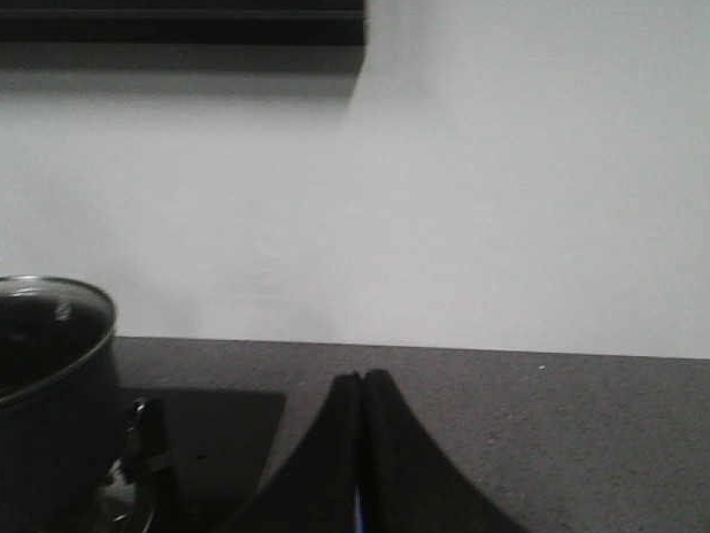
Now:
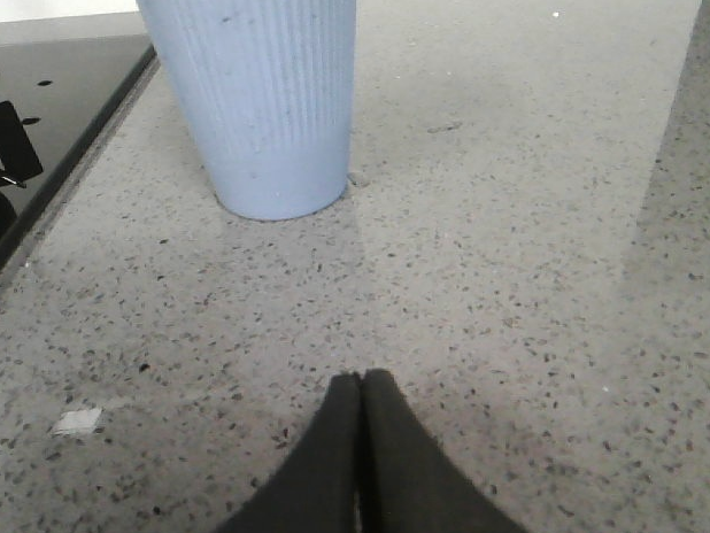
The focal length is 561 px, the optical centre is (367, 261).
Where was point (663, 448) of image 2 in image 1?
out of view
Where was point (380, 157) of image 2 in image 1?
out of view
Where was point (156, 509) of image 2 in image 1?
out of view
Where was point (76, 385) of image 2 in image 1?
out of view
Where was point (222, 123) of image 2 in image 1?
out of view
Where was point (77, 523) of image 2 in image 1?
out of view
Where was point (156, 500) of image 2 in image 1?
out of view
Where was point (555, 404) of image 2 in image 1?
out of view
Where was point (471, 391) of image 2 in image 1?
out of view
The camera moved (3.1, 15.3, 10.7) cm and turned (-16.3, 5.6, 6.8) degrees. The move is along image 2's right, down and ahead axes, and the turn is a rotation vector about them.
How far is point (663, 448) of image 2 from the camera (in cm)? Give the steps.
Match in image 1: out of view, so can't triangulate
Depth ≈ 13.7 cm
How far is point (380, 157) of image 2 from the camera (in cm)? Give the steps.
Match in image 1: out of view, so can't triangulate
Depth ≈ 26.4 cm
